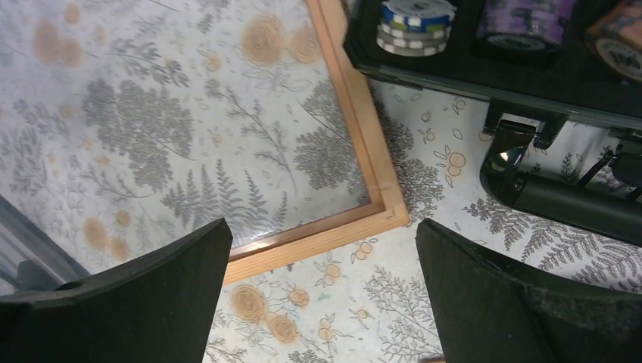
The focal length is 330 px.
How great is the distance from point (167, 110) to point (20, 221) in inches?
12.13

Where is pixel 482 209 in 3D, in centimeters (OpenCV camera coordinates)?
(11.0, 1.7, 22.6)

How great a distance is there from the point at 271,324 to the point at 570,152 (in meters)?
0.275

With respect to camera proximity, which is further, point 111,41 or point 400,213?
point 111,41

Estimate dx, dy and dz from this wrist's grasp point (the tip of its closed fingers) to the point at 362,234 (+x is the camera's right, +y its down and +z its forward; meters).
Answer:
(0.027, 0.016, 0.080)

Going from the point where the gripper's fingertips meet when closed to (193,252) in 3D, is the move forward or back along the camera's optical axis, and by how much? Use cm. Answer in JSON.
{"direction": "back", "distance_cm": 4.2}

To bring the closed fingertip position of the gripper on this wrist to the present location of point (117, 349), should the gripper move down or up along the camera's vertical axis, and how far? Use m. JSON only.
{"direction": "down", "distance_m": 0.017}

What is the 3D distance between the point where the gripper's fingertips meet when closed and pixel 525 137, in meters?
0.119

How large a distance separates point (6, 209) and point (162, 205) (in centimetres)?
28.7

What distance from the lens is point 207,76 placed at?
11.44 inches

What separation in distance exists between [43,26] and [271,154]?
0.314m

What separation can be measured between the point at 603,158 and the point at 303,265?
0.718 feet

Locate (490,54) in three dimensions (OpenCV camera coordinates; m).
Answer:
(0.085, -0.067, 0.166)

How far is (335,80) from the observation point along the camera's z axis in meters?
0.239

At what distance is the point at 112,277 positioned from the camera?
0.080m

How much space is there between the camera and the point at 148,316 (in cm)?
8.1

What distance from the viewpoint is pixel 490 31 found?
0.508 feet

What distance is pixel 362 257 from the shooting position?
0.264 m

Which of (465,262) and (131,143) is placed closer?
(465,262)

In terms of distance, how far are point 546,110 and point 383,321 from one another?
7.58 inches

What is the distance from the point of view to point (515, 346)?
7.2cm

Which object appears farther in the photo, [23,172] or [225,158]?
[23,172]

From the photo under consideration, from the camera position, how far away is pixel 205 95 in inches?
11.58

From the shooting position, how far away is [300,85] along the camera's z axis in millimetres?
260

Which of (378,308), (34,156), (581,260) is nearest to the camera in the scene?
(581,260)

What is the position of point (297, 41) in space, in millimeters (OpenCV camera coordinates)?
(-21, -113, 255)

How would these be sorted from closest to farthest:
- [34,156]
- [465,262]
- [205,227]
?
[465,262] → [205,227] → [34,156]
